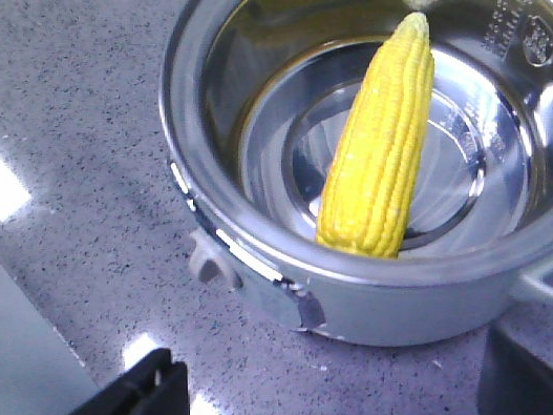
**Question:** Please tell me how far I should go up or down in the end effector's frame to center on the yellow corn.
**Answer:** up by 0.019 m

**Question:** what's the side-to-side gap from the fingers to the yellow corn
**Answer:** right by 0.031 m

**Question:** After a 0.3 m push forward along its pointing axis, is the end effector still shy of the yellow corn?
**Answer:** no

